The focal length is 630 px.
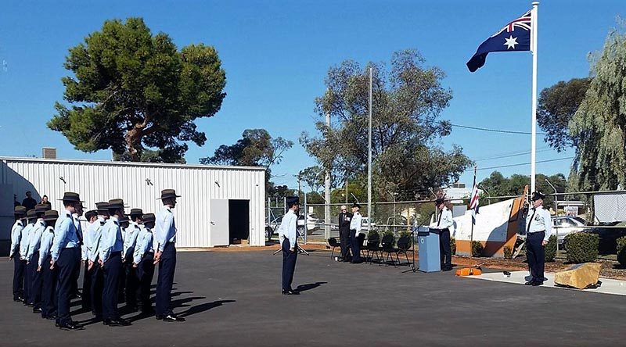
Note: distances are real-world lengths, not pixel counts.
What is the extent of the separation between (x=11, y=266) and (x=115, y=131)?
2194cm

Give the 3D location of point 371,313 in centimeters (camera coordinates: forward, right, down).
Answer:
(1090, 102, 243)

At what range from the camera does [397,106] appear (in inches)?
1284

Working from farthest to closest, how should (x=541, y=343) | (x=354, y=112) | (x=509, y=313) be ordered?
1. (x=354, y=112)
2. (x=509, y=313)
3. (x=541, y=343)

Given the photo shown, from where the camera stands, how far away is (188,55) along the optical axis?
45312mm

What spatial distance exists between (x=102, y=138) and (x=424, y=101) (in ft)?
69.6

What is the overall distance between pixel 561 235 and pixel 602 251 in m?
6.14

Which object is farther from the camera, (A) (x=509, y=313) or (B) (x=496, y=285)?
(B) (x=496, y=285)

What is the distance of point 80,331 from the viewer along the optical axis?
9.35m

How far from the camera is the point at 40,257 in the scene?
33.2ft

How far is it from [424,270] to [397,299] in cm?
563

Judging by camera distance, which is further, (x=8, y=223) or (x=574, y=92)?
(x=574, y=92)

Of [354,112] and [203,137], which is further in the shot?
[203,137]

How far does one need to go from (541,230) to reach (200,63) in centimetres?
3538

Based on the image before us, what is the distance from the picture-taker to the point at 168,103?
40.5m

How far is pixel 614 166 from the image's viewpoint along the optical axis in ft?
81.5

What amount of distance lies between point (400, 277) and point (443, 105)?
18.3m

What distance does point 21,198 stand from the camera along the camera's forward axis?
25.8 metres

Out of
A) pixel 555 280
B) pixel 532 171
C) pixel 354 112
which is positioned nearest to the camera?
pixel 555 280

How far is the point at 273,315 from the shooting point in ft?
35.3

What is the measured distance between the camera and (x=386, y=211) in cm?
2959

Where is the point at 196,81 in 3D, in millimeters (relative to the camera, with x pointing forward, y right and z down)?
(43531, -8083, -6396)

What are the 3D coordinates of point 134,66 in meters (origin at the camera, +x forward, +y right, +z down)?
(38.53, -10.96, -6.58)
